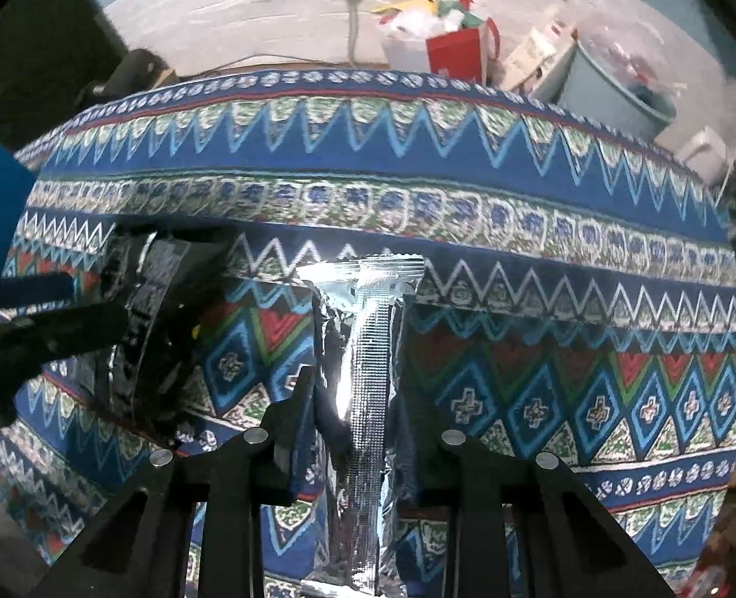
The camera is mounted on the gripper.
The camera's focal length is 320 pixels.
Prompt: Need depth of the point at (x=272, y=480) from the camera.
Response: roughly 6.5 cm

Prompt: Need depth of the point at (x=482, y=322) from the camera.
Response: roughly 13.4 cm

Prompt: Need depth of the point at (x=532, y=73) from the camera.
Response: roughly 43.0 cm

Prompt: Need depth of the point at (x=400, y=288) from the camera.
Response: roughly 10.6 cm

